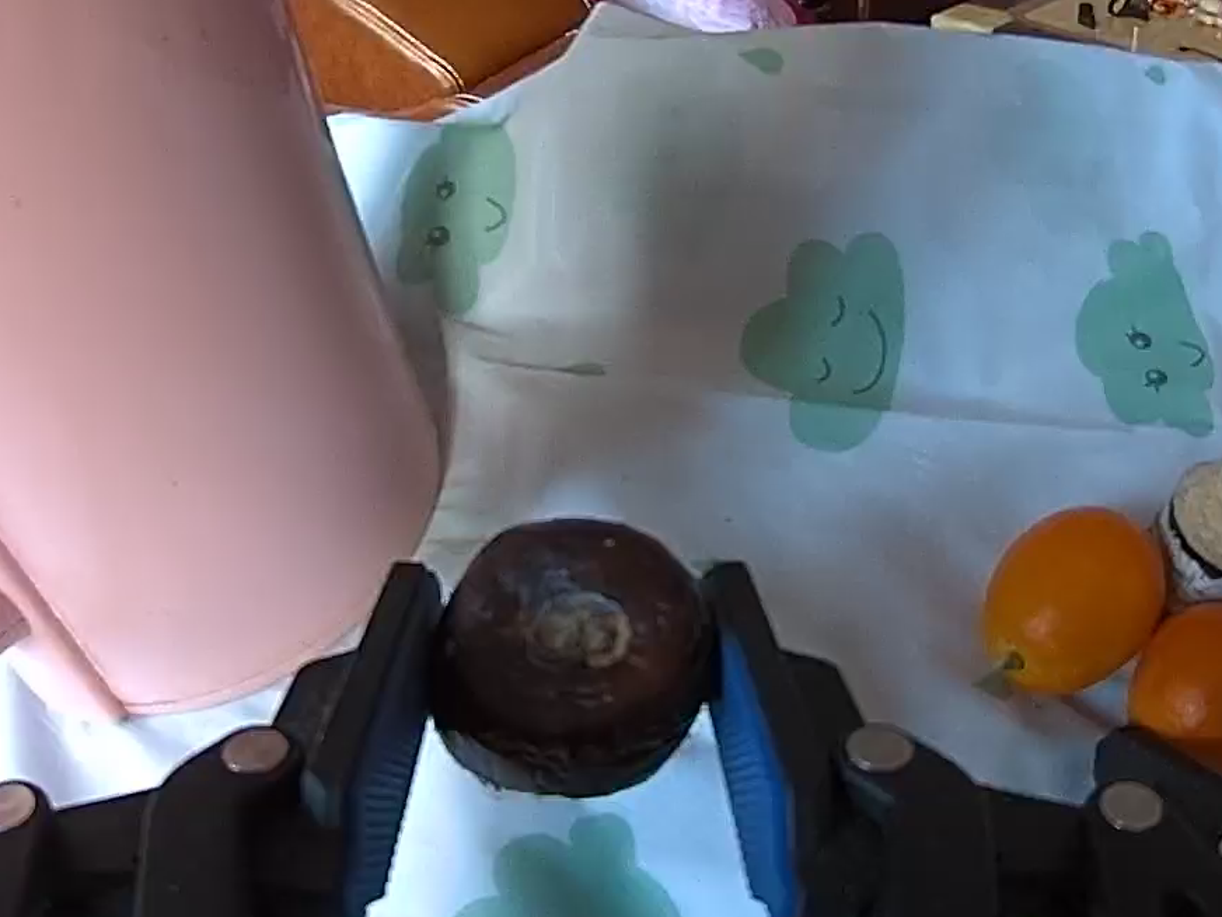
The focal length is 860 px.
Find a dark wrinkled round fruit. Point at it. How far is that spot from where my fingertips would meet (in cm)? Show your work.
Where the fingertips would meet: at (564, 596), depth: about 13.1 cm
Dark wrinkled round fruit: at (571, 655), depth: about 10.0 cm
Ahead = object depth - fingertip depth = 10.0 - 13.1 = -3.1 cm
Right of the fingertips: about 0.1 cm
Down from the fingertips: about -0.1 cm
Straight-line distance = sqrt(ahead^2 + right^2 + down^2) = sqrt((-3.1)^2 + 0.1^2 + (-0.1)^2) = 3.1 cm
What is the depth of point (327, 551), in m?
0.180
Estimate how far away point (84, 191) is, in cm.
12.0
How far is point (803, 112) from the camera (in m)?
0.237
